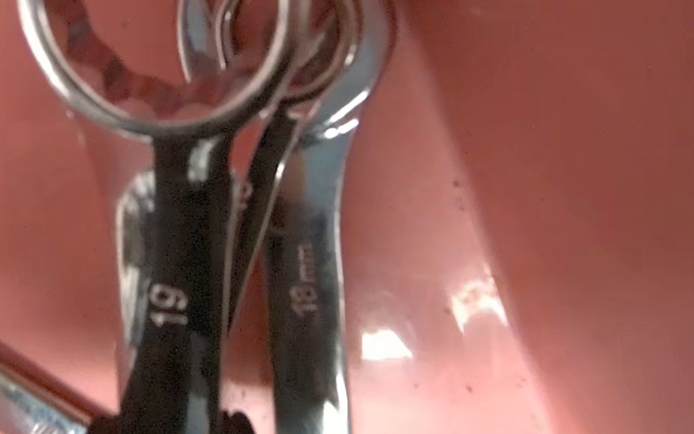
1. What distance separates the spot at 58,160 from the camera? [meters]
0.09
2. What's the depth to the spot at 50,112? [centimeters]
8
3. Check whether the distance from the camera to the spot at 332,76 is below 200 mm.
yes
